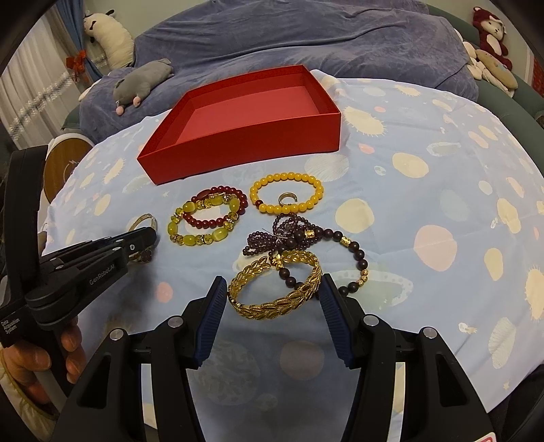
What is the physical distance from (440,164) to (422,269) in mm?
150

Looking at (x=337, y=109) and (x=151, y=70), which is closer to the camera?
(x=337, y=109)

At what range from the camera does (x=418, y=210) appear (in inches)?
6.43

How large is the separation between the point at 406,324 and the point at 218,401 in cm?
14.5

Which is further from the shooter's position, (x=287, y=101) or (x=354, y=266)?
(x=287, y=101)

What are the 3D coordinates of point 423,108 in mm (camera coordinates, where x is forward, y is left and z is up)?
(265, -277, 221)

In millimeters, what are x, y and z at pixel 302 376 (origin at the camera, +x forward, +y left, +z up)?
(114, -20, -98)

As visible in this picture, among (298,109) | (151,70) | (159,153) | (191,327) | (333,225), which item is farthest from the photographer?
(151,70)

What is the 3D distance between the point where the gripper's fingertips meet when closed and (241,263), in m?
0.048

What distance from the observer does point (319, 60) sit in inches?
25.47

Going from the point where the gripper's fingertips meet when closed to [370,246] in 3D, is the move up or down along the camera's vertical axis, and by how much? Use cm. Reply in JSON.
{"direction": "up", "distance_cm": 2.2}

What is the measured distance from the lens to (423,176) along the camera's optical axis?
0.600ft

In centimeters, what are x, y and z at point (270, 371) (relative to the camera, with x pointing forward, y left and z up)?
(11.9, 0.2, -9.6)

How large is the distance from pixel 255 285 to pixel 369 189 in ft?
0.448

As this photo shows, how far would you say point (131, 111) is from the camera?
798 mm

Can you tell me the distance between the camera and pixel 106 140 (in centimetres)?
47.4

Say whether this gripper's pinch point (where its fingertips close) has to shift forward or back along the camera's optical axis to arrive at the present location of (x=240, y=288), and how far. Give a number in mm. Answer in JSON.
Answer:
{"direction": "forward", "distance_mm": 21}

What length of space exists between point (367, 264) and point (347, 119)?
19.1 centimetres

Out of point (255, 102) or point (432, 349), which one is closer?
point (432, 349)

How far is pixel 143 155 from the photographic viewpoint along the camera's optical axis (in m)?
0.225

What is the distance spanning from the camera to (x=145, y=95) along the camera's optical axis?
0.789 meters

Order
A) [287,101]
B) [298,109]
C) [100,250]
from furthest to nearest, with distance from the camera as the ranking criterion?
[287,101] > [298,109] > [100,250]

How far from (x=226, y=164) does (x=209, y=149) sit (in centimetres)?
2.8

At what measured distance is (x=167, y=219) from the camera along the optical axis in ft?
0.699

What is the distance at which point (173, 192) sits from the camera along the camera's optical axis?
0.236 m

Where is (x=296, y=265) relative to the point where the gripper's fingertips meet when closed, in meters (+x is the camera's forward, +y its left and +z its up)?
(0.030, -0.017, 0.008)

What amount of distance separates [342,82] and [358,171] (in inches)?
10.58
